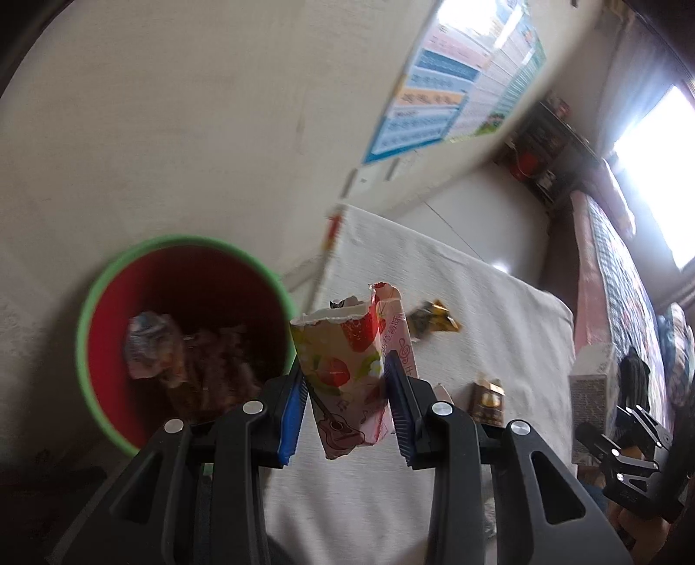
(1) From where the camera stands, is the white fleece-covered table at pixel (499, 313) or the torn strawberry-printed snack carton at pixel (347, 370) closer?
Solution: the torn strawberry-printed snack carton
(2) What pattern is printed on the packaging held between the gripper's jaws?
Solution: The packaging is printed with red, strawberry-like fruit on a pale background.
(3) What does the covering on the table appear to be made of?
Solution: The covering appears to be made of white fabric.
(4) depth from camera for point (199, 301)
[centimetres]
Solution: 32.8 centimeters
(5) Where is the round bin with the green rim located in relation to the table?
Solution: The round bin is next to the table, on its left side in the photo.
(6) If I drew a straight line from point (199, 301) to point (329, 342), how long would it be (centimetres)?
Solution: 30.9 centimeters
